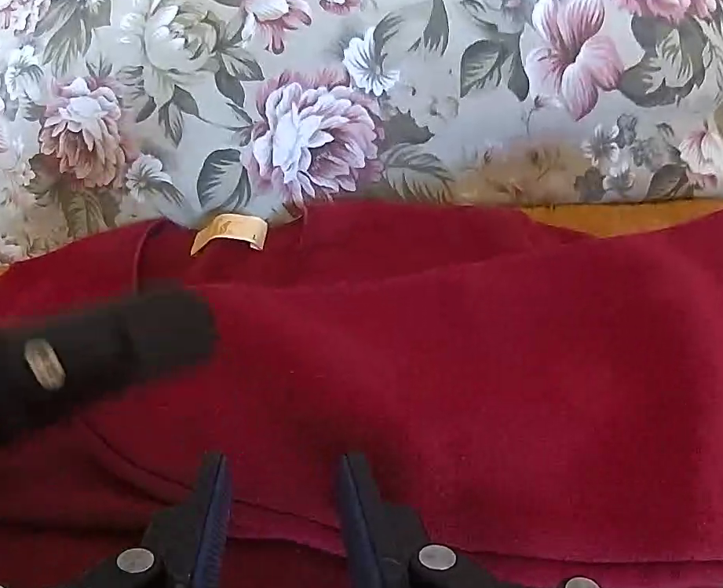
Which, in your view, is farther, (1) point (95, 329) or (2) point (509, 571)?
(2) point (509, 571)

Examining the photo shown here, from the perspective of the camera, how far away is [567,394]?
127 millimetres

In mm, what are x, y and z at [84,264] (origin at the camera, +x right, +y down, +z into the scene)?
(-165, -21, 257)

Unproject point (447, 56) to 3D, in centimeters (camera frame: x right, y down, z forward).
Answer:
(4.9, -12.4, 23.1)

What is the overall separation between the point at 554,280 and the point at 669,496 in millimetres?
78

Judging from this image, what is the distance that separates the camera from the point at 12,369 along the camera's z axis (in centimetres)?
5.4

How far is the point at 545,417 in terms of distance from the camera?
124mm

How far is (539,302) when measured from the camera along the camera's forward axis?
0.493 feet

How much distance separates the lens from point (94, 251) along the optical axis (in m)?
0.266

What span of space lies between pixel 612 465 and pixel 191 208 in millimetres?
263

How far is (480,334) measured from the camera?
14.7cm

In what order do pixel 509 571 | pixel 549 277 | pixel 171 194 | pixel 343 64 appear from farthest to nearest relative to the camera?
pixel 171 194 → pixel 343 64 → pixel 549 277 → pixel 509 571

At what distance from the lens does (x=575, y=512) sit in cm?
10.6

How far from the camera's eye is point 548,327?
5.64 inches

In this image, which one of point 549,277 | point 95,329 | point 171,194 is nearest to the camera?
point 95,329

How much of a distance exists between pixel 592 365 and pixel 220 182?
225 millimetres

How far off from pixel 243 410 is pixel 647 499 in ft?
0.389

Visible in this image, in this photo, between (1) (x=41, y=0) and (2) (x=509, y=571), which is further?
(1) (x=41, y=0)

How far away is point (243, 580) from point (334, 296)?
9.9 centimetres

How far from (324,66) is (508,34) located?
0.100m

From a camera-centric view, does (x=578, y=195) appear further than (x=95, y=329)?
Yes

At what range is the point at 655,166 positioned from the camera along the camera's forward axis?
0.235m

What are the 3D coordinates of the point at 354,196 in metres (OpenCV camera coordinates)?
(-0.003, -0.055, 0.271)
